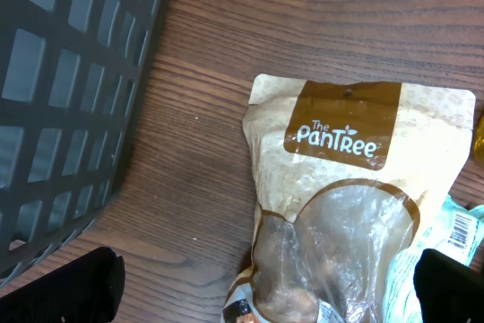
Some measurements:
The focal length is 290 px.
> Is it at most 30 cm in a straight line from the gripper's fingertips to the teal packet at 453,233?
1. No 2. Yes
2. Yes
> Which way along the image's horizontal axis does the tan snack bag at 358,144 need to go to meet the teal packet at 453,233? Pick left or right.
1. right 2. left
1. right
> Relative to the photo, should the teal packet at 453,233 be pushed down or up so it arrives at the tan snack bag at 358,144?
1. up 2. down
1. up
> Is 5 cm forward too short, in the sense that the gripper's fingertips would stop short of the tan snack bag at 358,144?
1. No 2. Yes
2. Yes
